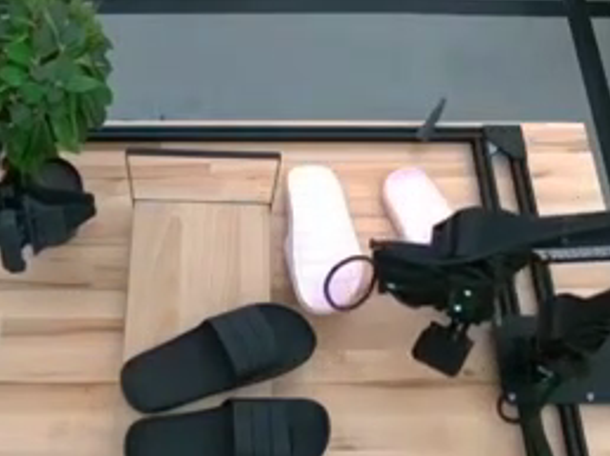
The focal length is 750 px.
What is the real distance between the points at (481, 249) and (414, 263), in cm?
9.5
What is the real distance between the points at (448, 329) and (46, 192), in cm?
51.5
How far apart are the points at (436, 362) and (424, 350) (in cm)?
2.0
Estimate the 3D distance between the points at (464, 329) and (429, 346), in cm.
5.1
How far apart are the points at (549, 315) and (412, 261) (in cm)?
21.0
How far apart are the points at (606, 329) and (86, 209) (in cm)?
60.5
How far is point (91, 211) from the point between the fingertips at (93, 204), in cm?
2.3
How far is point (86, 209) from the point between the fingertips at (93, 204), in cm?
2.6
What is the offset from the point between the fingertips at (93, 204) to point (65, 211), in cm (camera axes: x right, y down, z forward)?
-2.4, 0.9, -3.5
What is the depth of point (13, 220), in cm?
70.6
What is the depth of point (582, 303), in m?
0.888
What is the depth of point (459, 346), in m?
0.917
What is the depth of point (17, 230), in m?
0.708
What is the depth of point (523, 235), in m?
0.759
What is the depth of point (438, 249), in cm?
84.1
